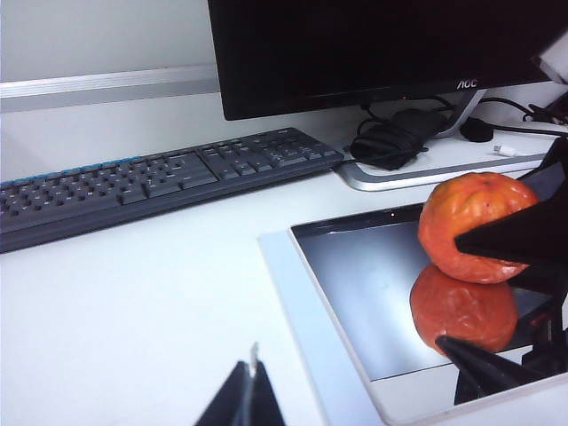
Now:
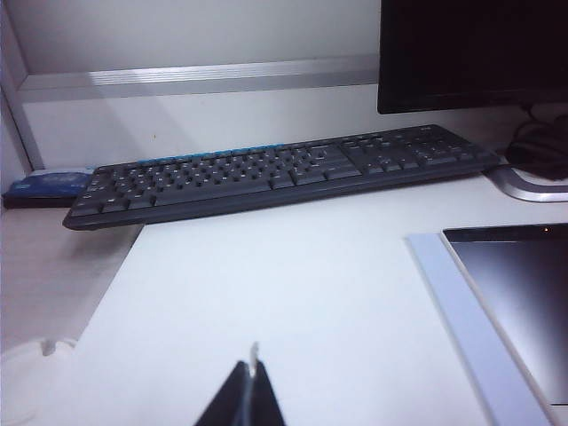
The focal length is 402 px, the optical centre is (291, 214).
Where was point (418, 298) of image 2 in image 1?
[263, 295]
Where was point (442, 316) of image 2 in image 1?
[283, 308]
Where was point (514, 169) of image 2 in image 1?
[357, 164]
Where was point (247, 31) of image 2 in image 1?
[88, 41]
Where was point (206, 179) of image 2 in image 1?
[47, 202]
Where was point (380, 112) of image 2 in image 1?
[227, 119]
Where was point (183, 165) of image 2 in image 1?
[22, 189]
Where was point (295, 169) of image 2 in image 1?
[150, 181]
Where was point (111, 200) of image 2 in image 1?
out of view
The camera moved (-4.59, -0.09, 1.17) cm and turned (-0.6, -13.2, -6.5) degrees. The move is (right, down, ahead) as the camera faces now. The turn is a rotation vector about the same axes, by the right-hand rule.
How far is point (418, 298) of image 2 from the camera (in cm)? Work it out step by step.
Same point in image 1: (263, 295)
Lens distortion: small
With the camera's turn undone = (263, 295) rotated by (0.6, 13.2, 6.5) degrees = (347, 293)
Disparity in x = 347 - 418 = -71 px
Pixels from centre = 347 - 291 = 56 px
Depth = (focal length * move right - pixels from centre * move ahead) / disparity = (402 * (-4.59) - 56 * 1.17) / (-71) = (-1845.18 - 65.52) / (-71) = -1910.7 / (-71) = 26.9 cm
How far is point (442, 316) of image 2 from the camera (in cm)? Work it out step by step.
Same point in image 1: (283, 308)
Lens distortion: small
With the camera's turn undone = (283, 308) rotated by (0.6, 13.2, 6.5) degrees = (366, 309)
Disparity in x = 366 - 442 = -76 px
Pixels from centre = 366 - 291 = 75 px
Depth = (focal length * move right - pixels from centre * move ahead) / disparity = (402 * (-4.59) - 75 * 1.17) / (-76) = (-1845.18 - 87.75) / (-76) = -1932.93 / (-76) = 25.4 cm
